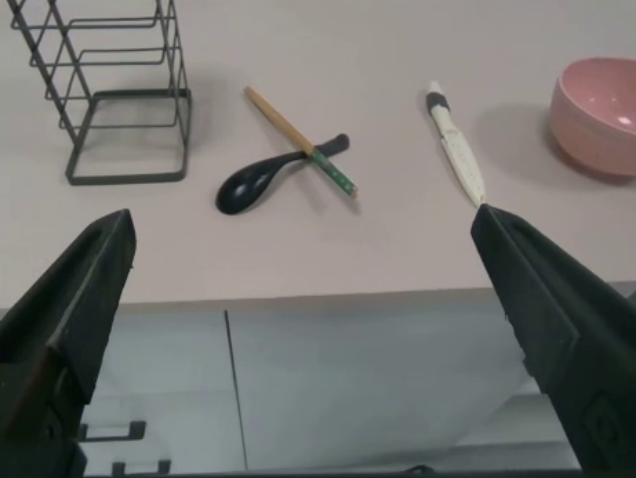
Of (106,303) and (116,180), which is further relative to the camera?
(116,180)

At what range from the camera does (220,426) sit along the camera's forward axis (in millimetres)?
668

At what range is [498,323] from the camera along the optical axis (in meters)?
0.48

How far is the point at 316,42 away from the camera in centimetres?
66.3

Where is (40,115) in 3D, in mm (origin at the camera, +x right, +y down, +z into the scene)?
(-326, -146, 502)

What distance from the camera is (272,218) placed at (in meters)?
0.42

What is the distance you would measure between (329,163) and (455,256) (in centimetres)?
14.3

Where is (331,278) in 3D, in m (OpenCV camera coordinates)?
(0.011, 0.033, 0.380)

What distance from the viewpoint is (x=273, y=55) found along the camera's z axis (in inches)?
24.63

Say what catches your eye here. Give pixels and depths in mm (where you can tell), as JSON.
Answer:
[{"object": "black spoon", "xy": [268, 173], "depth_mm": 421}, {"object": "white knife", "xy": [457, 145], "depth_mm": 505}, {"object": "dark wire rack", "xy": [109, 72]}, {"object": "pink bowl", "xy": [633, 113], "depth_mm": 531}]

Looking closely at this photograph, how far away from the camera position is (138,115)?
505 millimetres

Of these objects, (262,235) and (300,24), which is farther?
(300,24)

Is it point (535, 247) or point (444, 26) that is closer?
point (535, 247)

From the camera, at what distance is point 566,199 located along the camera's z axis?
1.561ft

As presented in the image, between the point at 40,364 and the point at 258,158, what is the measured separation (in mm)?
416

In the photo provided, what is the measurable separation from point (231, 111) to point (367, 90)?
177 millimetres

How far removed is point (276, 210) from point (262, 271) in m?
0.07

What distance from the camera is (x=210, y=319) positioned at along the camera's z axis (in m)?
0.40
